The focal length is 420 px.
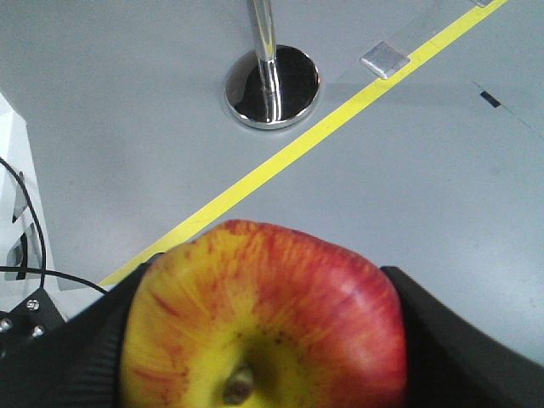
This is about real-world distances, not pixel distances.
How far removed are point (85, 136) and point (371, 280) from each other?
144.8 cm

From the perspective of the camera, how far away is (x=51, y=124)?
4.640 feet

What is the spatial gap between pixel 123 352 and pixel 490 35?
160.7 cm

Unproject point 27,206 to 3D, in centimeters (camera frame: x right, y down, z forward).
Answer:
(-30.1, 2.1, 51.3)

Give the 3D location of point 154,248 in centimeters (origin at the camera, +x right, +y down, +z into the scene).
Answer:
(-34.0, 16.6, 118.6)

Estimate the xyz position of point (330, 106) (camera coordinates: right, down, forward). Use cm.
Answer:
(17.8, -26.8, 134.4)

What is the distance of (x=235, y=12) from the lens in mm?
1560

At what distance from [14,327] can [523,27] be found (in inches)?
63.67

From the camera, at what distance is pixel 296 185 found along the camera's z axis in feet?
4.057

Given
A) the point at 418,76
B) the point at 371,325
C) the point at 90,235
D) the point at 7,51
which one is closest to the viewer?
the point at 371,325

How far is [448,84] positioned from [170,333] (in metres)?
1.418

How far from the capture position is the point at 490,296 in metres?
1.059

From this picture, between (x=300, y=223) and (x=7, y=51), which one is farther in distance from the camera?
(x=7, y=51)

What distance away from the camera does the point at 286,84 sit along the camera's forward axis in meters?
1.349

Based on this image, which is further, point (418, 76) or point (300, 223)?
point (418, 76)

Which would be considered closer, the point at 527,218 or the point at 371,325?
the point at 371,325

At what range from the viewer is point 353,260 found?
100 millimetres

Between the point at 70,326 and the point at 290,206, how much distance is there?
1128mm

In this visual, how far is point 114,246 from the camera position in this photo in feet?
3.965

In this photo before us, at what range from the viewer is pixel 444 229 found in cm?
113.8

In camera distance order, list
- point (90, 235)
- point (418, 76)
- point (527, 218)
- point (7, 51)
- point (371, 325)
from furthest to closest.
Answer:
point (7, 51) → point (418, 76) → point (90, 235) → point (527, 218) → point (371, 325)

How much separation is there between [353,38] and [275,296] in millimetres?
1492

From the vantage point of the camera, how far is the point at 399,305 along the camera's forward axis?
0.329ft
